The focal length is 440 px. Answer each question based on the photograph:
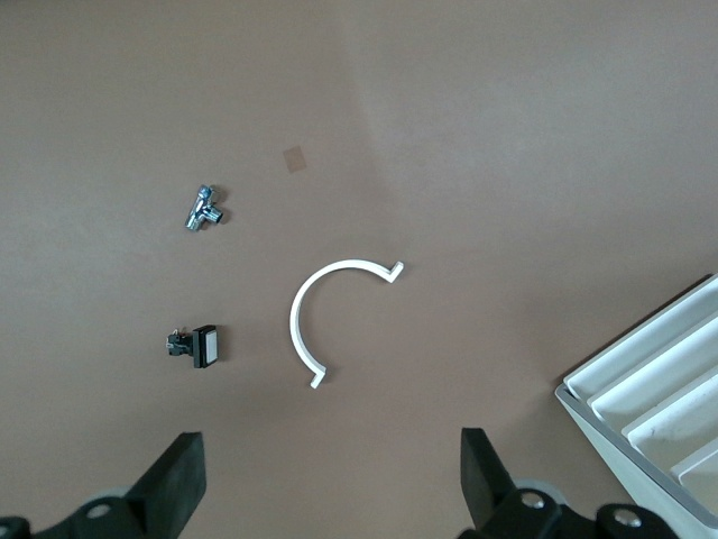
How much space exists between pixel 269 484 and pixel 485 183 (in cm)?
50.1

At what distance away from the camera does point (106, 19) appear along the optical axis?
53.8 centimetres

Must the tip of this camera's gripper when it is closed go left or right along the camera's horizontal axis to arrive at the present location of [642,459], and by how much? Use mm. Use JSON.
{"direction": "right", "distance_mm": 273}

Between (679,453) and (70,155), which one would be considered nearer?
(679,453)

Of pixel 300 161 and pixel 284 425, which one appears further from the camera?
pixel 284 425

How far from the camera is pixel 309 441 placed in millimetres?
595

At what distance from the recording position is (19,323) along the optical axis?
0.579m

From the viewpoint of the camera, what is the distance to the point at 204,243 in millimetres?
567

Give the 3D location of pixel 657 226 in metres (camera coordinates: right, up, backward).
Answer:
(0.386, 0.063, -0.562)

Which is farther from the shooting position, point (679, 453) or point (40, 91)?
point (40, 91)

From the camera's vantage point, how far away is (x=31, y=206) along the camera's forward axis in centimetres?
56.3

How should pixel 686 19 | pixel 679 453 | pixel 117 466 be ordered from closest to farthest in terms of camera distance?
pixel 679 453 → pixel 686 19 → pixel 117 466

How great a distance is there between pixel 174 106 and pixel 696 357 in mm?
696

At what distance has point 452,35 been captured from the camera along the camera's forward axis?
53.9cm

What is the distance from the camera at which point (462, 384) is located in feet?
1.923

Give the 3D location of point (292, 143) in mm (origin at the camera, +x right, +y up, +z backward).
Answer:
(-90, 167, -553)

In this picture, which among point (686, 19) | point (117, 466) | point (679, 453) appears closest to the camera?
point (679, 453)

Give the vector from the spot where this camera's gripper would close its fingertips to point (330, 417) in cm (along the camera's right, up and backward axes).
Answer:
(-3.3, -13.2, -42.7)

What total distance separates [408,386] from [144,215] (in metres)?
0.416

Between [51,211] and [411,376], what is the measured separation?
1.712 ft

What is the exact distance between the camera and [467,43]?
540 millimetres

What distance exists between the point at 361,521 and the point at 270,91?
59.2 centimetres

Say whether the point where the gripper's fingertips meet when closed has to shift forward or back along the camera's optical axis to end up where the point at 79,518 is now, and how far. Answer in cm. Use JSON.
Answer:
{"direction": "back", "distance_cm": 6.3}

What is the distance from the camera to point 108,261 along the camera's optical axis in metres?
0.570

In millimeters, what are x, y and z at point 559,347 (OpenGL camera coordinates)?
(264, -98, -580)

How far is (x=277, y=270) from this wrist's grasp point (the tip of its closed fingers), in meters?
0.424

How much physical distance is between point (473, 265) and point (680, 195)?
0.281 m
